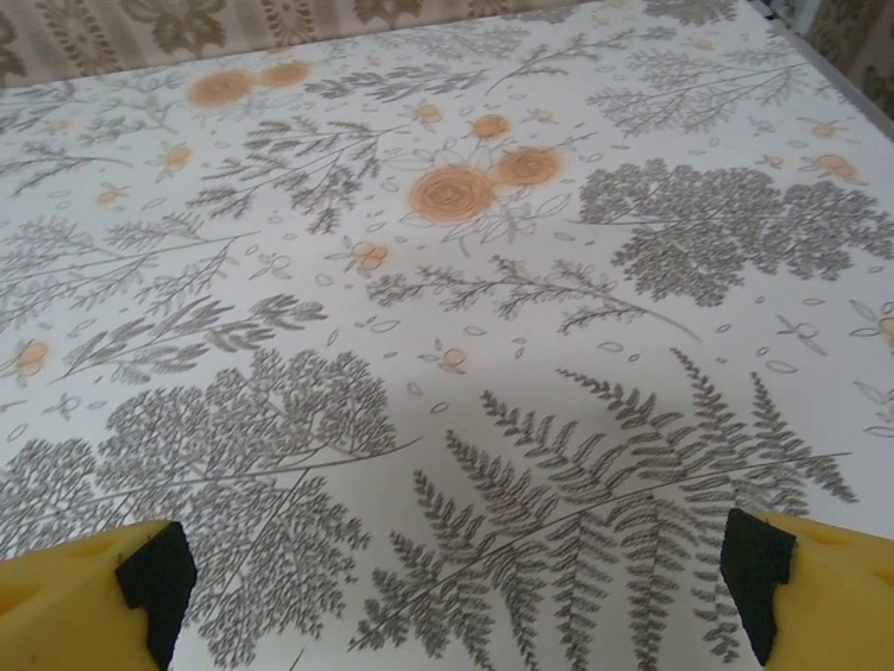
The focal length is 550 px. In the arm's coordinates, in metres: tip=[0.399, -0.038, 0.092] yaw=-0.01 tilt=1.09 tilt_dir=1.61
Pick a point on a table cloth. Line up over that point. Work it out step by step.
Table cloth: at (461, 196)
Where the gripper would land: (478, 624)
Offset right in the image ≈ -0.001 m
Offset up in the image ≈ 0.182 m
Image right, in the arm's axes = (cos(yaw), sin(yaw)) = (cos(-0.01), sin(-0.01)) = (1.000, -0.010)
Image up, in the arm's axes = (-sin(yaw), cos(yaw)) = (0.010, 1.000)
Move = offset right × image right + offset up × image up = -0.001 × (1.000, -0.010) + 0.182 × (0.010, 1.000) = (0.001, 0.182) m
Goal = tip + move = (0.399, -0.038) + (0.001, 0.182) = (0.400, 0.144) m
Distance to move = √(0.001² + 0.182²) = 0.182 m
Already lined up (within 0.02 m)? 0.182 ≥ 0.02, so no
